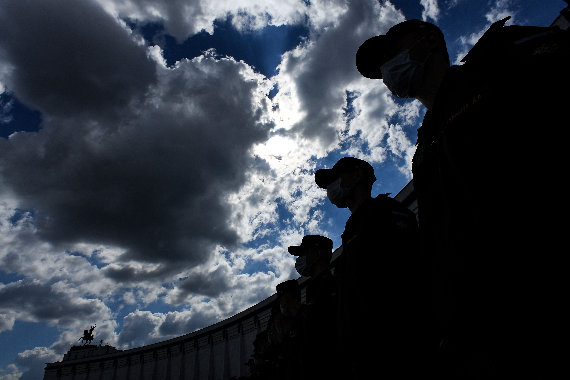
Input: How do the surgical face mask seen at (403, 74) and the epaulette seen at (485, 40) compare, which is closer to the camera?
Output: the epaulette
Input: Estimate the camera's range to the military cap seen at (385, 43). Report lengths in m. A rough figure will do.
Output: 0.93 metres
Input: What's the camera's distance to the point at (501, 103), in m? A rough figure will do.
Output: 0.51 metres
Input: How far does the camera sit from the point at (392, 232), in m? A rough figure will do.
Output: 0.98 metres
